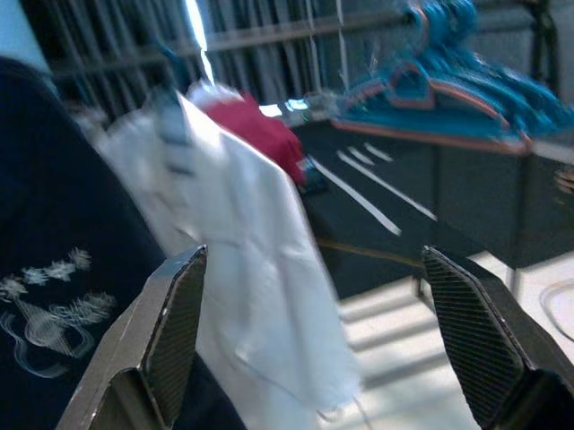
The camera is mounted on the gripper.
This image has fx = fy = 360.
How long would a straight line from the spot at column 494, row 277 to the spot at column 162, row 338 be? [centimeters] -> 8.0 cm
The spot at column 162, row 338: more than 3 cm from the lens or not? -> yes
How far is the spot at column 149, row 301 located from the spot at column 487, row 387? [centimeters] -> 7.5 cm
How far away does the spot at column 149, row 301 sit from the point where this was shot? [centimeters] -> 8.1 cm
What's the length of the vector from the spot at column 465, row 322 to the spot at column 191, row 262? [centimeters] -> 6.9 cm
